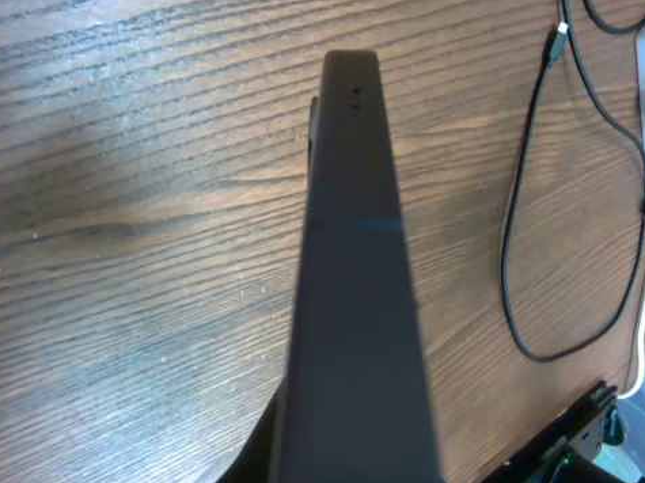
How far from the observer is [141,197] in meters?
0.209

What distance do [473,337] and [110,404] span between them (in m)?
0.291

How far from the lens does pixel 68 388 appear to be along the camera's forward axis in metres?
0.209

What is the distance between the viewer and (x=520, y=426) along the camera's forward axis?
47.5cm

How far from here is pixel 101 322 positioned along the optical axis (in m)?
0.211

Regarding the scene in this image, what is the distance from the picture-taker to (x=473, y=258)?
0.361 metres

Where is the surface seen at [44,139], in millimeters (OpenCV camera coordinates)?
(-117, -43, 182)

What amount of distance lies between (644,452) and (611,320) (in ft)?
2.199

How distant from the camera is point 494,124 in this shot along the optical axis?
1.109ft

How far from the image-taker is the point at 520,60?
33.9cm

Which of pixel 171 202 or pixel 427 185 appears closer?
pixel 171 202

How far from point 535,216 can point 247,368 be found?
0.948ft

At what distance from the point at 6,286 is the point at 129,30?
0.406 feet

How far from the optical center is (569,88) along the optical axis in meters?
0.383

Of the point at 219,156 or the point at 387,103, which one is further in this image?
the point at 387,103

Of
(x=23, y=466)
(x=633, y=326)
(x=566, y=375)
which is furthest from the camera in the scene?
(x=633, y=326)

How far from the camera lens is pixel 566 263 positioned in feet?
1.472

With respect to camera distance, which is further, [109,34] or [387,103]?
[387,103]

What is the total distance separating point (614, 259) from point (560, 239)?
0.428 ft

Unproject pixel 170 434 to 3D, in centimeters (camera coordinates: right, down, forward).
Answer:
(-2.3, 2.9, 6.6)

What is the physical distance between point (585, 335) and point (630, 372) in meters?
0.176

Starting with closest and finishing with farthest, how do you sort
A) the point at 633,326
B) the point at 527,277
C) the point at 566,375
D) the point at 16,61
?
the point at 16,61, the point at 527,277, the point at 566,375, the point at 633,326

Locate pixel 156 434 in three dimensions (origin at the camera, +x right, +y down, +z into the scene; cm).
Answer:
(-9.1, 10.6, 23.9)
